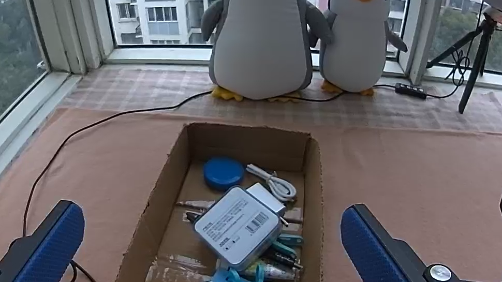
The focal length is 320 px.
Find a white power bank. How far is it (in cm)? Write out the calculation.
Pixel: (237, 226)
Edges: (213, 251), (264, 203)
Size in pixels = √((264 - 213)² + (251 - 203)²) = 70 px
Physical size ≈ 6.9 cm
Distance = focal length × physical size / size in pixels = 320 × 6.9 / 70 = 31.5 cm
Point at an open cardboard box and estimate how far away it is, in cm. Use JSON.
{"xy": [136, 244], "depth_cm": 27.8}
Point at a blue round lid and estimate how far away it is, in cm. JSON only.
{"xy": [223, 173], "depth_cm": 38.9}
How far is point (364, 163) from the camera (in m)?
0.412
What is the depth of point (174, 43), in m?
0.688
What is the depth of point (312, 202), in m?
0.325
